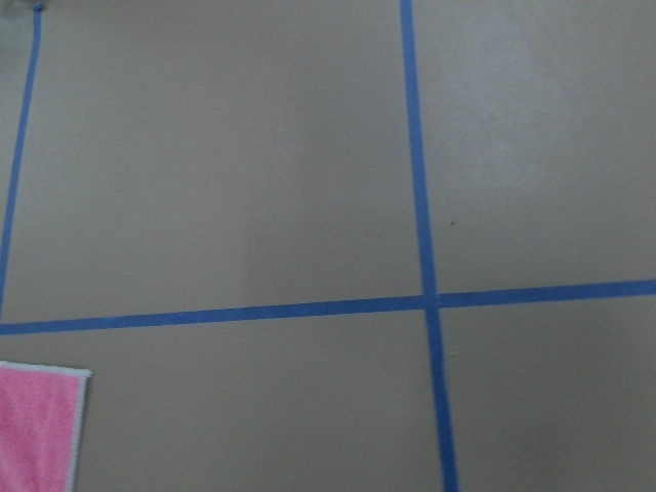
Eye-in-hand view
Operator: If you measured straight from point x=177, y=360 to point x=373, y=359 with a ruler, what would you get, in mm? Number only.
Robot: 159
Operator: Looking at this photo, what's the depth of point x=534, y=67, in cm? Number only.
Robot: 36.1
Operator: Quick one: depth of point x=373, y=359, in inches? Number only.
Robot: 13.3
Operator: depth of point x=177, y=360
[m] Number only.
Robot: 0.379
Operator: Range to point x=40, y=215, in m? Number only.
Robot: 0.457
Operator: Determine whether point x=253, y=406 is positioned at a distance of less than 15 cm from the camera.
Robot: Nope
